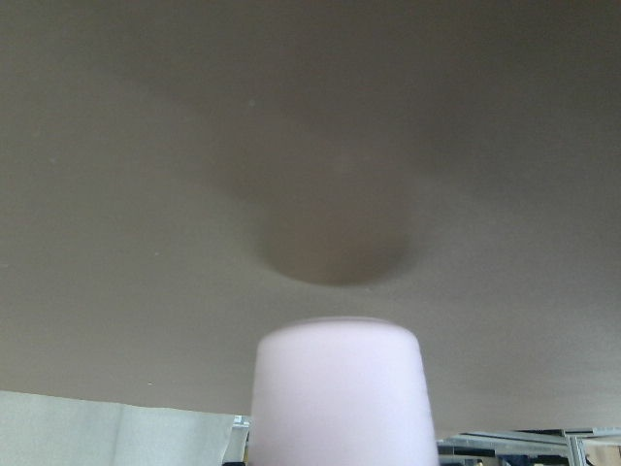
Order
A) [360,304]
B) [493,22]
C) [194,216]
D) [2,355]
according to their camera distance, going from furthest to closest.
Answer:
[2,355] > [360,304] > [194,216] > [493,22]

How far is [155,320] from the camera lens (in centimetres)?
24.6

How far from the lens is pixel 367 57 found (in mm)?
80

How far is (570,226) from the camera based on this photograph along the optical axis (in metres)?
0.132

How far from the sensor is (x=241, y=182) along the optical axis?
11.7cm

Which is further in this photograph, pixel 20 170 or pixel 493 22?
pixel 20 170

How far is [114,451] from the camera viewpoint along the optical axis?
1093 millimetres

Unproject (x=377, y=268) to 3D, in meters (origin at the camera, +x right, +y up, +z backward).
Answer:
(0.025, -0.012, -0.166)

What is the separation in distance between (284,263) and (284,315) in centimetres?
6.5

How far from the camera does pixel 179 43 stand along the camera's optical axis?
7.8 centimetres

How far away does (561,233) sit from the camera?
136mm

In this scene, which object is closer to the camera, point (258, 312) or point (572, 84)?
point (572, 84)

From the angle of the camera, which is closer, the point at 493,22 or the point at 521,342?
the point at 493,22

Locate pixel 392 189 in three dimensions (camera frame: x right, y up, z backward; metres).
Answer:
(0.021, 0.012, -0.118)

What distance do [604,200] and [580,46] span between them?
0.191 feet

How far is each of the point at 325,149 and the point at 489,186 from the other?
44 mm

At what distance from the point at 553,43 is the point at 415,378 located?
0.332ft

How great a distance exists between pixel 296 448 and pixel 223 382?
34.1 centimetres

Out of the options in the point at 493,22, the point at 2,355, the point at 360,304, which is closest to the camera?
the point at 493,22

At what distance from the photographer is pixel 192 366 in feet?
1.200

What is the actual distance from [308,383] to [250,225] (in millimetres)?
50

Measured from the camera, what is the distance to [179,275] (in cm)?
18.1

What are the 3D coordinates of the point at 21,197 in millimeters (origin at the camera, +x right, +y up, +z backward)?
(-83, 11, -129)
